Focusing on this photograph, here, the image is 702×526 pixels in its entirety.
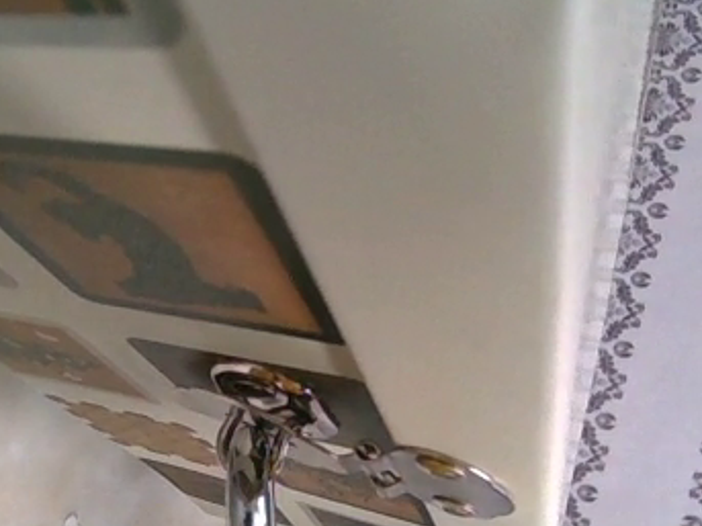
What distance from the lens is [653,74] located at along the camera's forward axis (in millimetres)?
732

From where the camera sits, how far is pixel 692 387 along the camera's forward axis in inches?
26.07

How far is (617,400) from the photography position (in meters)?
0.674

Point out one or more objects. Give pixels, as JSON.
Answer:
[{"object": "round metal hasp plate", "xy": [447, 479]}]

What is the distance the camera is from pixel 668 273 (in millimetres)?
688

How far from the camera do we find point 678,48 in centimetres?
73.2

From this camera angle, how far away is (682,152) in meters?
0.710

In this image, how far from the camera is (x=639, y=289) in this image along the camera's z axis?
69.1 centimetres

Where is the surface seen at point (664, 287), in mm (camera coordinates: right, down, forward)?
(251, 21, 686)

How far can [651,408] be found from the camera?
2.183 ft
